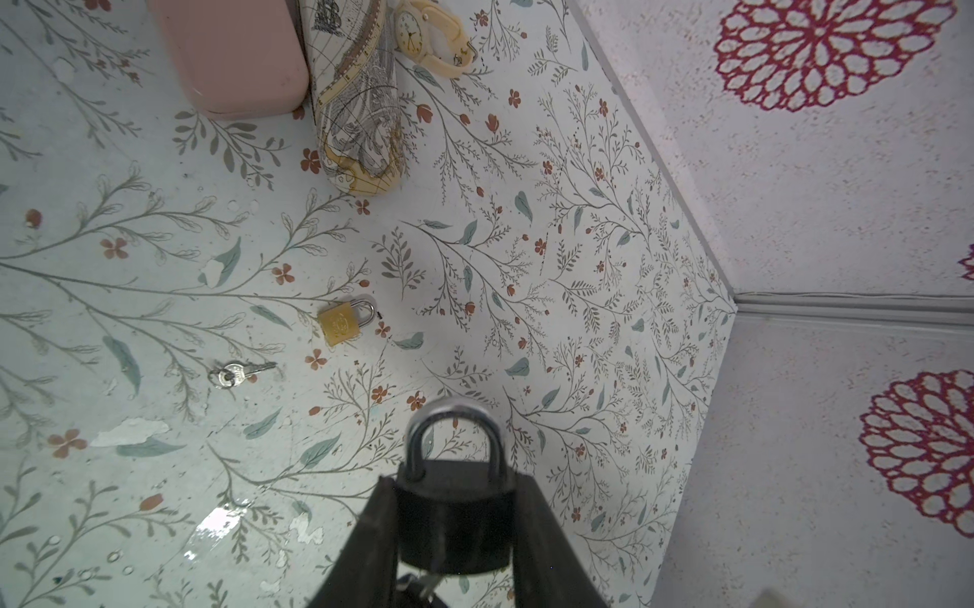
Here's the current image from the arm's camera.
Can the hand, opened 60 mm, get around the black lock at (454, 497)? Return a boolean.
true
Give me the range from the camera to the pink case at (231, 41). Use a full sentence.
The camera sees the pink case at (231, 41) at a depth of 195 mm.
Give me the range from the camera to the cream watch at (414, 32). Use a full sentence.
The depth of the cream watch at (414, 32) is 263 mm.
Any idea how far the pink case at (231, 41) is from the cream watch at (414, 32)? Use a full sentence.
Measured in 3D, the distance from the pink case at (231, 41) to the cream watch at (414, 32) is 130 mm.
